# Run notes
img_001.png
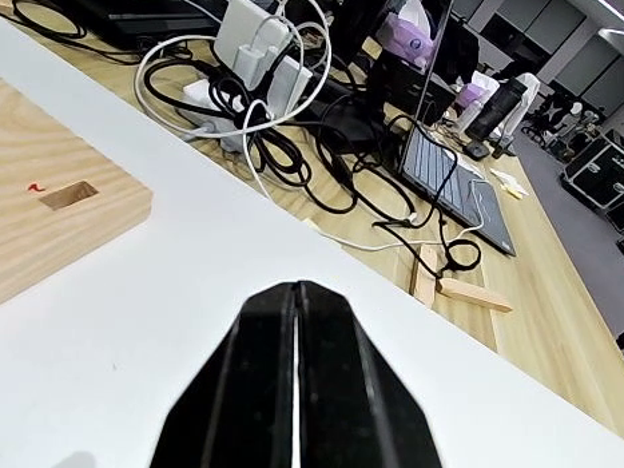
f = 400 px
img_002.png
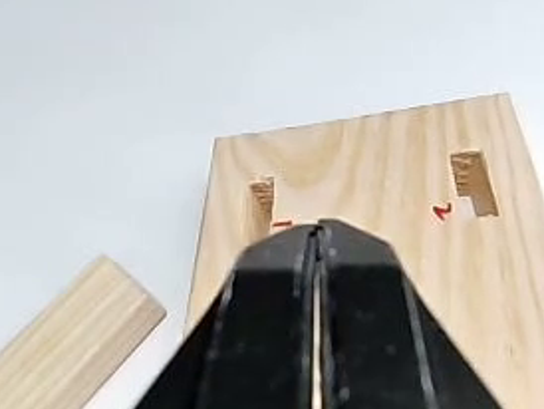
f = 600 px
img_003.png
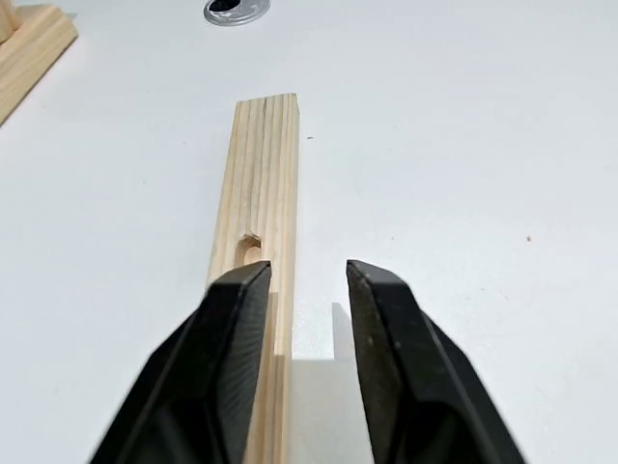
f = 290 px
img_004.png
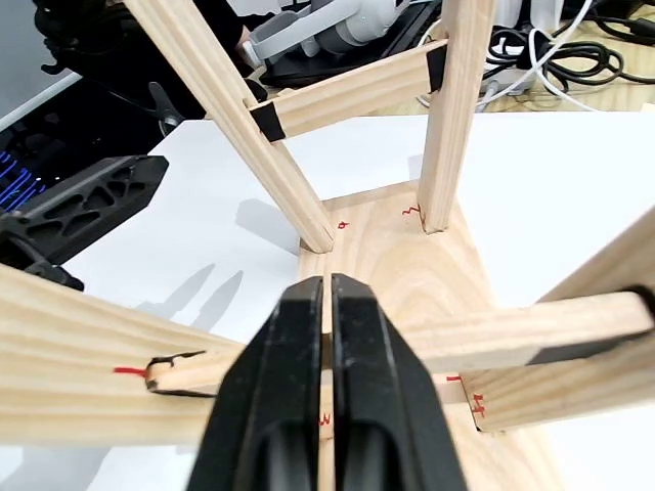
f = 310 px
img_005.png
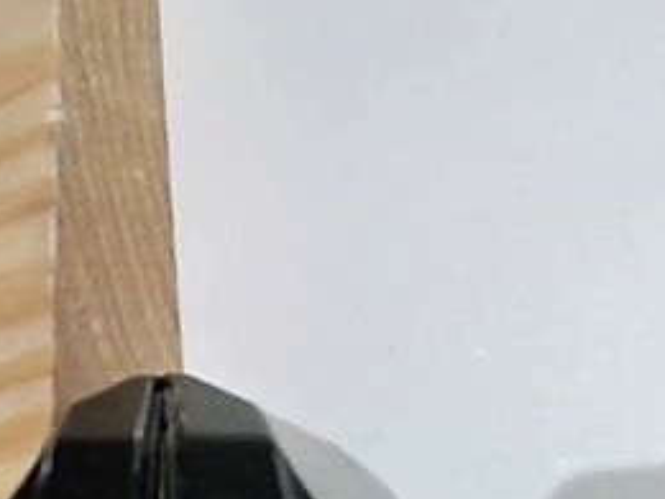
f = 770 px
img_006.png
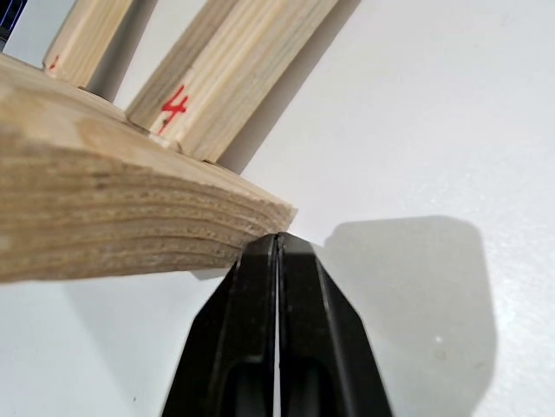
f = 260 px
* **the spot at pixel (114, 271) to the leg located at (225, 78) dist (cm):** 7.8
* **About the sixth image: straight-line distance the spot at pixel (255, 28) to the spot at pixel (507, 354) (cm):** 13.5
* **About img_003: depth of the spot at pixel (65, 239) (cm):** 16.2
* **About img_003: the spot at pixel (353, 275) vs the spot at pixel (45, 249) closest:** spot at pixel (353, 275)
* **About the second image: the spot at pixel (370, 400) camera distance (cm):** 6.1
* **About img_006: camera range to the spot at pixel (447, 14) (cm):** 9.6
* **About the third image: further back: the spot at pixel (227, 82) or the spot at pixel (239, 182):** spot at pixel (227, 82)
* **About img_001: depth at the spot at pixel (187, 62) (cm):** 48.4
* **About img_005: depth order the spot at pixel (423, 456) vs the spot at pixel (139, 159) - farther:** spot at pixel (139, 159)
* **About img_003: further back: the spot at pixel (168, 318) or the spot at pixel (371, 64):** spot at pixel (371, 64)
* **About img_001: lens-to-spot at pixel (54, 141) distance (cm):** 26.6
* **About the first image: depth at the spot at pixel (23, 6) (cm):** 43.1
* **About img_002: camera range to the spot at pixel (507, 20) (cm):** 28.5
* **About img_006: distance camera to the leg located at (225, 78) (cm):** 10.0
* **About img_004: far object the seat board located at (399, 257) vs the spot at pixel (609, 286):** seat board located at (399, 257)
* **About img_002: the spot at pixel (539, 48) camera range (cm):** 26.5
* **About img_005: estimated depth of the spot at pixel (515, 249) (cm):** 9.8
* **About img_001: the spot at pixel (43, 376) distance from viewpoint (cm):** 18.4
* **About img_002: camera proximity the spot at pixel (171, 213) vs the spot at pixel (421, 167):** spot at pixel (421, 167)
